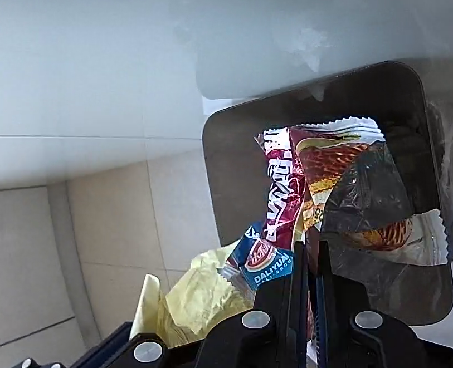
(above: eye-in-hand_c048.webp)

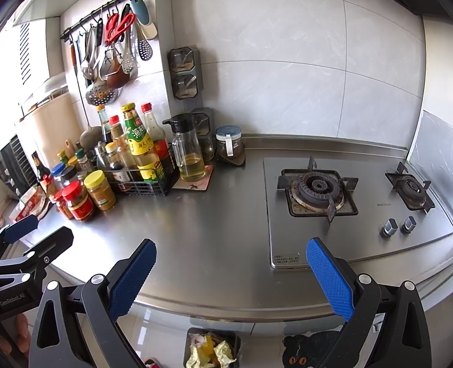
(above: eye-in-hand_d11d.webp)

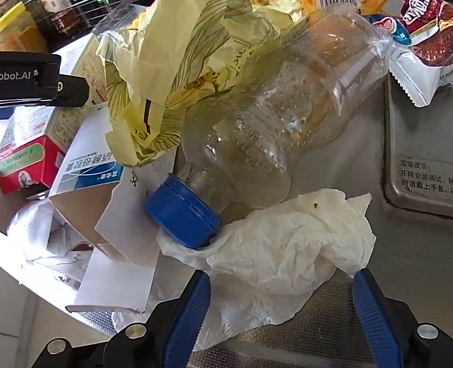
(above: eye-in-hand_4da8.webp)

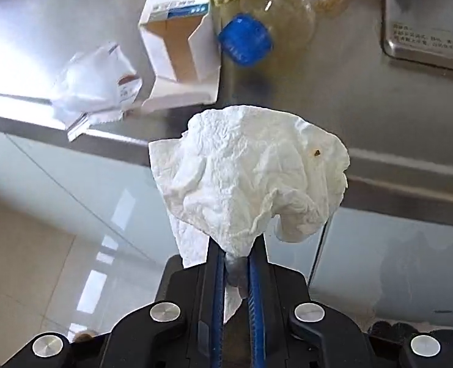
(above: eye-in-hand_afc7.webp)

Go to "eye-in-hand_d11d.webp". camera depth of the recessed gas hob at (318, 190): 445 millimeters
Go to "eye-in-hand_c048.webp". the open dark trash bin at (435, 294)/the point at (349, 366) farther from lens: The open dark trash bin at (435, 294)
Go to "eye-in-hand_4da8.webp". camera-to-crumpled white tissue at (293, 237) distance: 111 millimeters
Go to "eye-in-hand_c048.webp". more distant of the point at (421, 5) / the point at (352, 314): The point at (421, 5)
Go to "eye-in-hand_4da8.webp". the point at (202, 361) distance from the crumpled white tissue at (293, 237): 73 millimeters
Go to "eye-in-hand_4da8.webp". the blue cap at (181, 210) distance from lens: 110 millimeters
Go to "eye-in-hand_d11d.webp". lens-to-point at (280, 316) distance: 245 millimeters
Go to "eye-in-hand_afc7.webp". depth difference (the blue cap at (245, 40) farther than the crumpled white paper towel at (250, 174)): 98 millimeters
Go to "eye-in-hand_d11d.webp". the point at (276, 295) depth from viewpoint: 279 millimeters
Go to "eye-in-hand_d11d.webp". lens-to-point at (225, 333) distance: 564 millimeters
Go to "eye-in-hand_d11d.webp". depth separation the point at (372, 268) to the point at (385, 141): 324 millimeters
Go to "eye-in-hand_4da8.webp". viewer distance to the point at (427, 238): 118 millimeters
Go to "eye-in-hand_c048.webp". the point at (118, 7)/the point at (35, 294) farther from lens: The point at (35, 294)
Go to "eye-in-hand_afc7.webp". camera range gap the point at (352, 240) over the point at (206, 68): 145 millimeters
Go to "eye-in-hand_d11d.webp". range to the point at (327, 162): 578 millimeters
